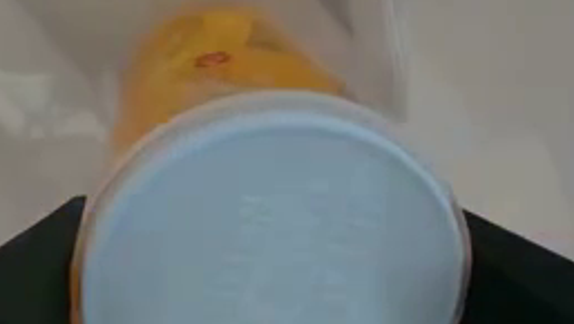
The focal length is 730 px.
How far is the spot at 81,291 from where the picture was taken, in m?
0.078m
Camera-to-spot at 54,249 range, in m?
0.083m
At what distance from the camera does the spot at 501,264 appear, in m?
0.086m
